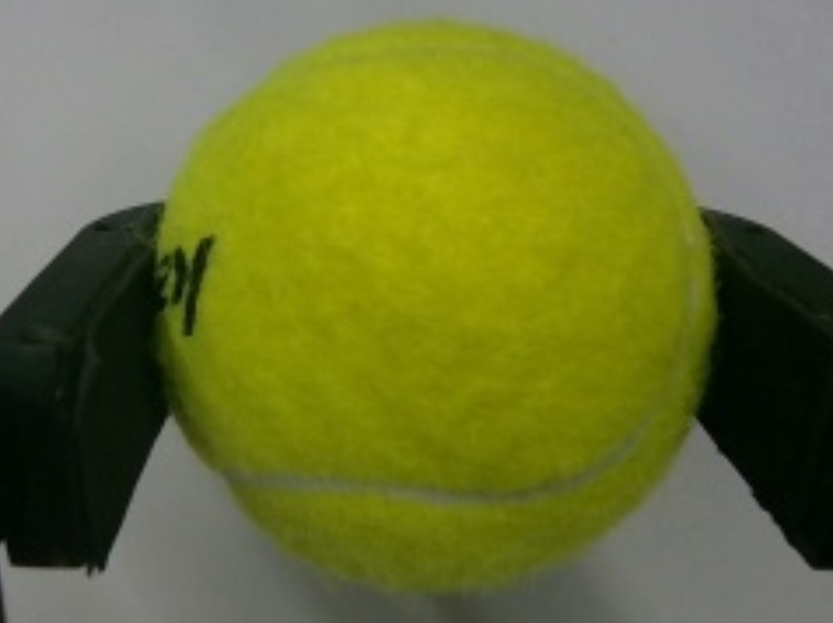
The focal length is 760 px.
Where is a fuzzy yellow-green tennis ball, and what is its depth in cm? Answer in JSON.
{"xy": [435, 264], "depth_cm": 7.1}
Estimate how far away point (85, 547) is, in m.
0.070
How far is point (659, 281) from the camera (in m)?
0.076
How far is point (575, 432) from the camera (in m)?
0.072
